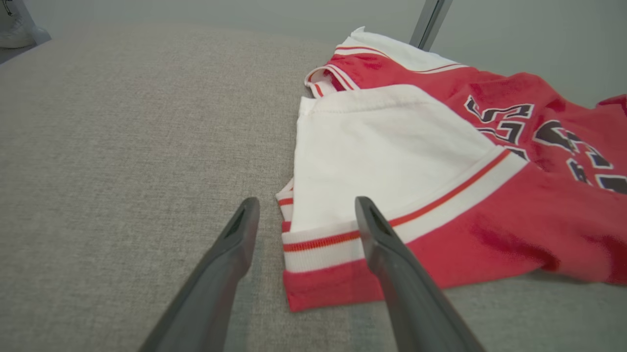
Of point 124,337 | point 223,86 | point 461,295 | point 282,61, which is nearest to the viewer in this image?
point 124,337

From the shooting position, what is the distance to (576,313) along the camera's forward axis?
0.410ft

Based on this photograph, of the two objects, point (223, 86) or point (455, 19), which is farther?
point (455, 19)

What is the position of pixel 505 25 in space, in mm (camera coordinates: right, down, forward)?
(503, -429, 609)

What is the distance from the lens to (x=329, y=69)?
22.0 centimetres

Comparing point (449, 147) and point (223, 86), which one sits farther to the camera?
point (223, 86)

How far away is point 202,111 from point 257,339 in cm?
15.9

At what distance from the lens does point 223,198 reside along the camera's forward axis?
13.4 cm

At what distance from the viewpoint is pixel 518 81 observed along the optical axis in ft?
0.778

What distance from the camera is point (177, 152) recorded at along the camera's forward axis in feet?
0.496

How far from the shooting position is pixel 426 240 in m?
0.128

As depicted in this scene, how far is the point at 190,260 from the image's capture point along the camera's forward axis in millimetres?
113

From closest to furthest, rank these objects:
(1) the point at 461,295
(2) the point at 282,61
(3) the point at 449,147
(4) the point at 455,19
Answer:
(1) the point at 461,295 < (3) the point at 449,147 < (2) the point at 282,61 < (4) the point at 455,19

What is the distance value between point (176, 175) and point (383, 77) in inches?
7.91

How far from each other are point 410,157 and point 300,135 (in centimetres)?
7.5

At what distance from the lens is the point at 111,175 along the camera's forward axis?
0.135 meters

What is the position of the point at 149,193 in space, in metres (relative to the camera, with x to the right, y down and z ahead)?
(-0.093, 0.004, 0.131)

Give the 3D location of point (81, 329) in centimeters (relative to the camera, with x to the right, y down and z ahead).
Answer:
(-9.7, 5.9, 9.2)

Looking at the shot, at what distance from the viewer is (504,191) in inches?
5.60

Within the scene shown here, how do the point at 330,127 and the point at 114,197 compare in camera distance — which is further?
the point at 330,127

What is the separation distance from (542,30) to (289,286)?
931 millimetres

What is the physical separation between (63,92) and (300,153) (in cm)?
20.8

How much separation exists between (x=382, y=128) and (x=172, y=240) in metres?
0.147
